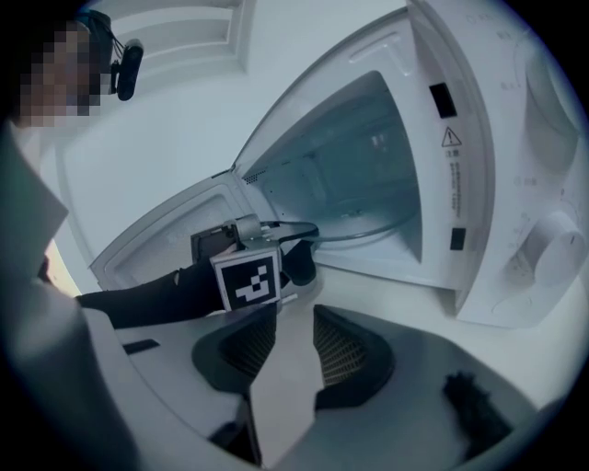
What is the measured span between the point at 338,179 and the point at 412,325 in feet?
1.324

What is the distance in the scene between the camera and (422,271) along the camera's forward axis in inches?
4.54

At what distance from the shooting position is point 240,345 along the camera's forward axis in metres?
0.062

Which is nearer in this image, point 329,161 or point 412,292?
point 412,292

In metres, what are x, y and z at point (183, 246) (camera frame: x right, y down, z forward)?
(-0.215, 0.022, 0.225)

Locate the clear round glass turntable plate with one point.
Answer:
(360, 233)

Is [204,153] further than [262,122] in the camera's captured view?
Yes

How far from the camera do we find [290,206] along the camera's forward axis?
1.229ft

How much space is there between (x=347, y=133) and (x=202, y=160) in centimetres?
49.2

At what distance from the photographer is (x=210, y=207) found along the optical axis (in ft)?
0.820

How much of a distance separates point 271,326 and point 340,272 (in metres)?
0.169

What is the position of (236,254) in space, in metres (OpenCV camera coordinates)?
(-0.047, 0.015, 0.104)

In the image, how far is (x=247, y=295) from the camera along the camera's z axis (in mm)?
108

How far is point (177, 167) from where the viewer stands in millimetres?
374

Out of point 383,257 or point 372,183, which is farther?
point 372,183

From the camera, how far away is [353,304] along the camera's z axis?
0.172 meters

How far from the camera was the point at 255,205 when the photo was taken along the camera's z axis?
11.81 inches

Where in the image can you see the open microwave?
(515, 185)

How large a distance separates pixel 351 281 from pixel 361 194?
285 mm
